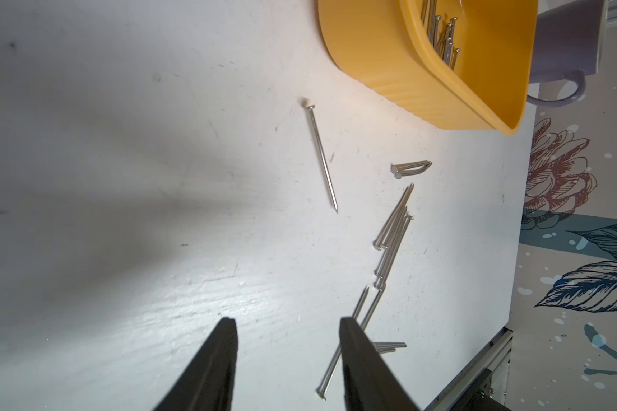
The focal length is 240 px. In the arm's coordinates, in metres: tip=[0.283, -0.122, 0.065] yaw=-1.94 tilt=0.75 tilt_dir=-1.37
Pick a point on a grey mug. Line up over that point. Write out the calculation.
Grey mug: pixel (566, 43)
Where the gripper would land: (233, 279)
Gap right in the image ≈ 0.371 m
Gap up in the image ≈ 0.189 m
Image right, in the arm's axes = (cos(yaw), sin(yaw)) = (cos(-1.94), sin(-1.94)) = (-0.361, -0.933)
Image up, in the arm's axes = (-sin(yaw), cos(yaw)) = (0.933, -0.361)
Move = gap right · image right + gap up · image up = 0.371 · (-0.361, -0.933) + 0.189 · (0.933, -0.361) = (0.042, -0.414) m
Goal = tip + move = (0.283, -0.122) + (0.042, -0.414) = (0.325, -0.536) m
Length of the move = √(0.042² + (-0.414)²) = 0.416 m
Lined up before the move (within 0.02 m)? 0.416 ≥ 0.02, so no
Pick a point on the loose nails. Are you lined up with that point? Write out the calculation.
Loose nails: pixel (392, 234)
Where the gripper would land: (233, 279)
Gap right in the image ≈ 0.162 m
Gap up in the image ≈ -0.002 m
Image right, in the arm's axes = (cos(yaw), sin(yaw)) = (cos(-1.94), sin(-1.94)) = (-0.361, -0.933)
Image up, in the arm's axes = (-sin(yaw), cos(yaw)) = (0.933, -0.361)
Move = gap right · image right + gap up · image up = 0.162 · (-0.361, -0.933) + (-0.002) · (0.933, -0.361) = (-0.060, -0.150) m
Goal = tip + move = (0.283, -0.122) + (-0.060, -0.150) = (0.223, -0.272) m
Length of the move = √((-0.060)² + (-0.150)²) = 0.162 m
Lined up (within 0.02 m)? 0.162 ≥ 0.02, so no
